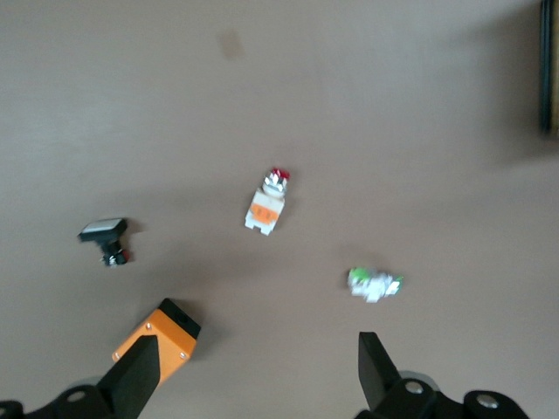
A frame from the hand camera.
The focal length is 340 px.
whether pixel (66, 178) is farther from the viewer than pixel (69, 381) nope
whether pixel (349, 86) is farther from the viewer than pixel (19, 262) nope
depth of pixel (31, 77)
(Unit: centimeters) 40.3 cm
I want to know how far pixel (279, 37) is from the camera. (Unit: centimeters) 38.7 cm
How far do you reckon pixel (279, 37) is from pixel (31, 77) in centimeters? 30.0 cm
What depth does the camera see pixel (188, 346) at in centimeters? 44.0 cm
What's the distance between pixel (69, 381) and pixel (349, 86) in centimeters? 59.6 cm
